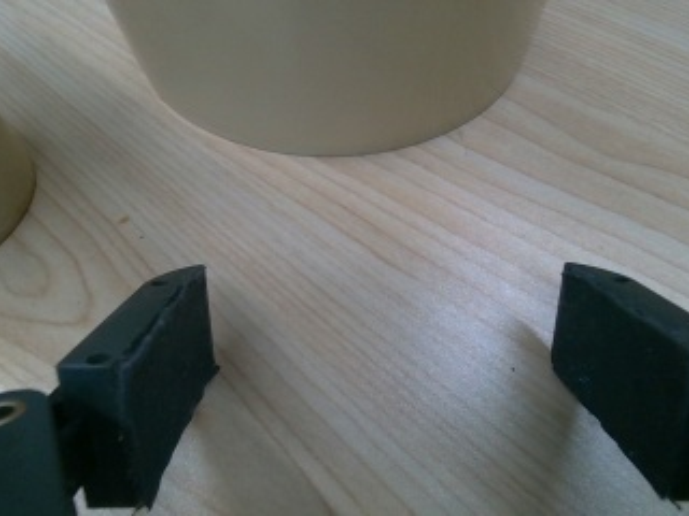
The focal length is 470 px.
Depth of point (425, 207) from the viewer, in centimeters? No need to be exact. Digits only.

12

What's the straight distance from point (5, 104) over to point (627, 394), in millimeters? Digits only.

176

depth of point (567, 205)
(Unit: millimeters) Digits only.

124

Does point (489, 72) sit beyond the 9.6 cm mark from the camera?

Yes.

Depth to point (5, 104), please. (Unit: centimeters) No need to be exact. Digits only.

14

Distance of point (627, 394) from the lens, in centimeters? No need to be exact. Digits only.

7

